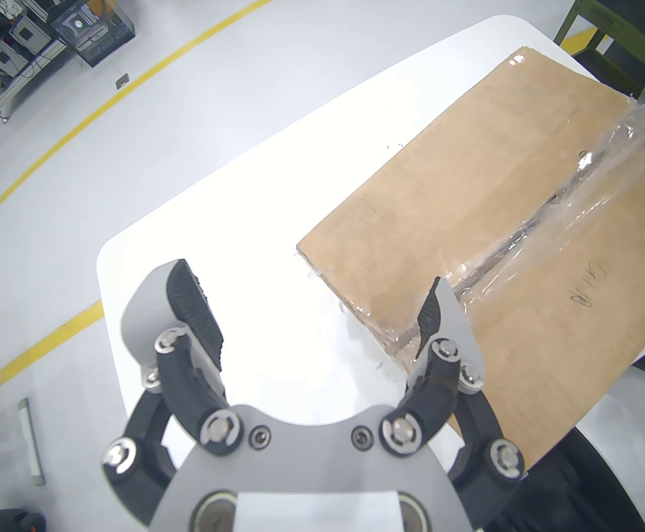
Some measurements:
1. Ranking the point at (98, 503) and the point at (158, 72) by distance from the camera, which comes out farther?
point at (158, 72)
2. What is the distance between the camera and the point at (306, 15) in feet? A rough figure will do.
5
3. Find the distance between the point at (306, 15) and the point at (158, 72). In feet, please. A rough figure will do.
4
